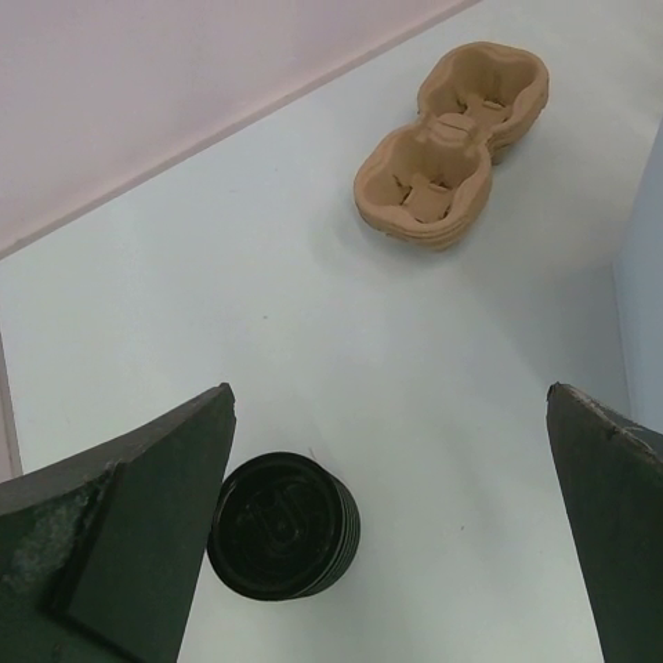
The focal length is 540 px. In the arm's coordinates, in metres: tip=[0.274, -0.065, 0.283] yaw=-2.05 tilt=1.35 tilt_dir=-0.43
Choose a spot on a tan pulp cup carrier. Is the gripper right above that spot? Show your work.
Tan pulp cup carrier: at (421, 187)
Where the gripper would land: (469, 526)
Offset right in the picture ≈ -0.022 m
Offset up in the picture ≈ 0.291 m
Picture right, in the arm's axes = (cos(yaw), sin(yaw)) = (cos(-2.05), sin(-2.05)) = (-0.461, -0.887)
Picture up, in the arm's axes = (-sin(yaw), cos(yaw)) = (0.887, -0.461)
Move = offset right · picture right + offset up · picture up = -0.022 · (-0.461, -0.887) + 0.291 · (0.887, -0.461) = (0.268, -0.115) m
Target = tip + move = (0.274, -0.065) + (0.268, -0.115) = (0.542, -0.180) m
Length of the move = √(0.268² + (-0.115)²) = 0.292 m
Lined up (within 0.02 m)? 0.292 ≥ 0.02, so no
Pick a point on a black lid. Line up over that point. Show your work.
Black lid: at (283, 539)
Where the gripper would land: (469, 526)
Offset right in the picture ≈ -0.114 m
Offset up in the picture ≈ -0.012 m
Picture right, in the arm's axes = (cos(yaw), sin(yaw)) = (cos(-2.05), sin(-2.05)) = (-0.461, -0.887)
Picture up, in the arm's axes = (-sin(yaw), cos(yaw)) = (0.887, -0.461)
Move = offset right · picture right + offset up · picture up = -0.114 · (-0.461, -0.887) + (-0.012) · (0.887, -0.461) = (0.042, 0.107) m
Target = tip + move = (0.274, -0.065) + (0.042, 0.107) = (0.316, 0.042) m
Length of the move = √(0.042² + 0.107²) = 0.115 m
Already lined up (within 0.02 m)? 0.115 ≥ 0.02, so no
